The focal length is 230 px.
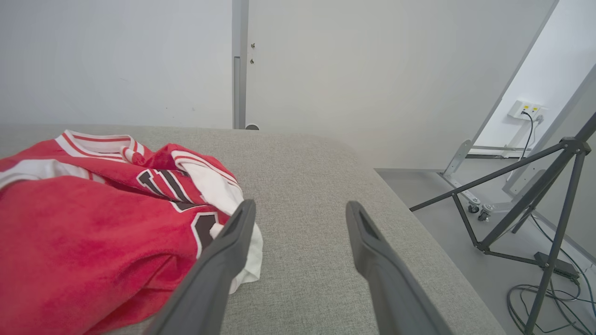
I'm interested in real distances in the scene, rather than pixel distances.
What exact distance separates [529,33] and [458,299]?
103.6cm

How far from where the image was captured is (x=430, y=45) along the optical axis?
0.70 m

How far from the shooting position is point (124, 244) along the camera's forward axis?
12.1 centimetres

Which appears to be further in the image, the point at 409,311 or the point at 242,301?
the point at 242,301

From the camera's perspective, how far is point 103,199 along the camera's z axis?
0.449 feet

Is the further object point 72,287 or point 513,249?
point 513,249

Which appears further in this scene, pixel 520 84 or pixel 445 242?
pixel 520 84

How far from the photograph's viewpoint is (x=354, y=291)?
206mm

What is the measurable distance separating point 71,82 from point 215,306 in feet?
2.31

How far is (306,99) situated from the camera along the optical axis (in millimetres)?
721

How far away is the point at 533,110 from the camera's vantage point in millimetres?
1301

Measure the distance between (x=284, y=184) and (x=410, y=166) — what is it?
2.858 ft

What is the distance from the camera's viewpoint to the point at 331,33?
2.054 feet

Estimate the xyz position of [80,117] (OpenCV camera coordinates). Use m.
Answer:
(-0.537, -0.164, 0.544)

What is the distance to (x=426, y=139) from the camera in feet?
3.05

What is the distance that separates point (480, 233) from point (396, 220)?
821mm

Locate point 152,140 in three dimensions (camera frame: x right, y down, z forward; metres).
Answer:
(-0.216, -0.066, 0.335)
